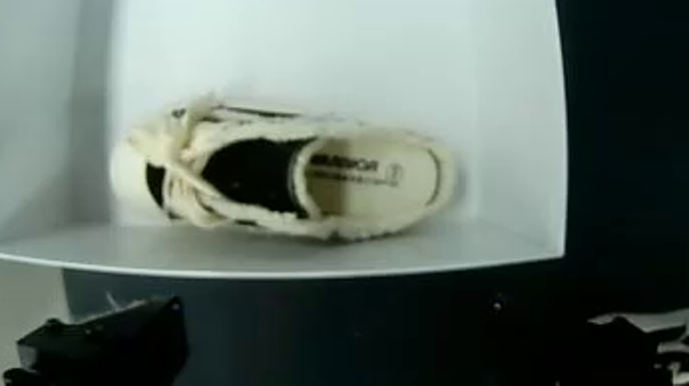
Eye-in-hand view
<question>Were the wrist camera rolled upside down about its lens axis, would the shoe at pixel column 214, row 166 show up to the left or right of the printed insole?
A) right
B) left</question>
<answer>A</answer>
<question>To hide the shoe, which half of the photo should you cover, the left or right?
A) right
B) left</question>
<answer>B</answer>
